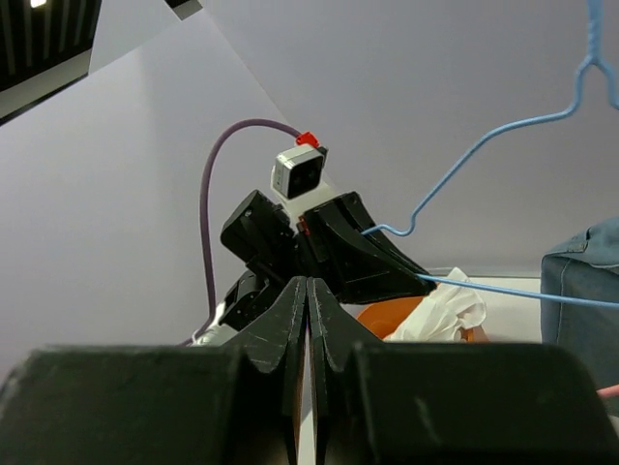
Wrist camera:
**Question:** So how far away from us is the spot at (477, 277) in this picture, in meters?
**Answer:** 1.001

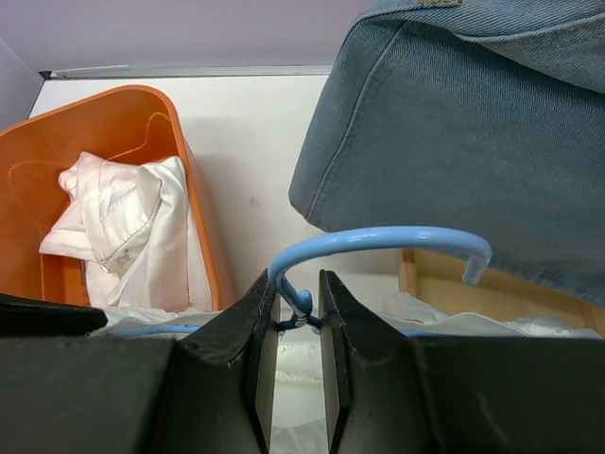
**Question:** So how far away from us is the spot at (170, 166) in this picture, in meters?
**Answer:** 0.397

